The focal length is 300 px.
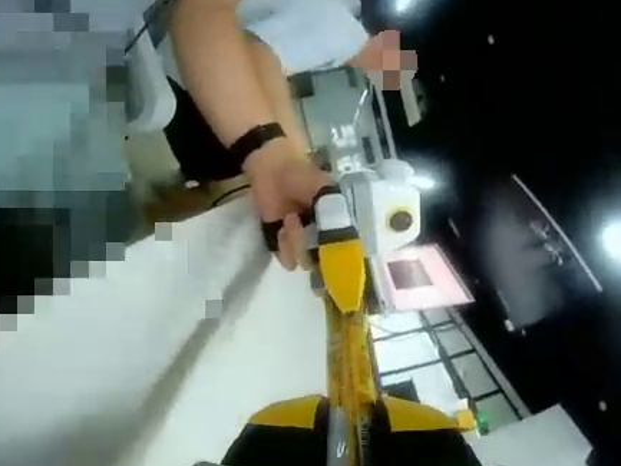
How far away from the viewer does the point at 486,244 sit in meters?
0.804

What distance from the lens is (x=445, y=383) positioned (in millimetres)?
3608

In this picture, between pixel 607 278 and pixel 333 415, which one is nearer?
pixel 333 415

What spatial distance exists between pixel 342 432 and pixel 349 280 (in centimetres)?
8.6

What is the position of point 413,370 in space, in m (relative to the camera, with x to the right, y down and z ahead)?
(1.546, 2.118, 4.055)

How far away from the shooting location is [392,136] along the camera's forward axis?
17.194 ft

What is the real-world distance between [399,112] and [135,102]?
5580 millimetres

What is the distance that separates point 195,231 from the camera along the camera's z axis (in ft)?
0.566

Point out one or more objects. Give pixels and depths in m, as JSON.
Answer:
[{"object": "pouch", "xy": [347, 364], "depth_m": 0.120}, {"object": "pink-lit panel", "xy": [423, 273], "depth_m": 0.871}]

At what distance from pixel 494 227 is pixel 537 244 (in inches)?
6.24

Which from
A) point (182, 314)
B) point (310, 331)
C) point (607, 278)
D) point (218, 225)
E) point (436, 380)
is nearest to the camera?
point (182, 314)

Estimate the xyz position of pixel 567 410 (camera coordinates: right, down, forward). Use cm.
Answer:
(251.4, 176.7, 175.0)

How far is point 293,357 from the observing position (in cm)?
29.5

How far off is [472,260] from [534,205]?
1.190 ft

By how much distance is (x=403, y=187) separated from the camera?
23.8cm

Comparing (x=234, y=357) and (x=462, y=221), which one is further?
(x=462, y=221)

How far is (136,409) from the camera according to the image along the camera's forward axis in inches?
3.16

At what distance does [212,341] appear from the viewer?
0.155m
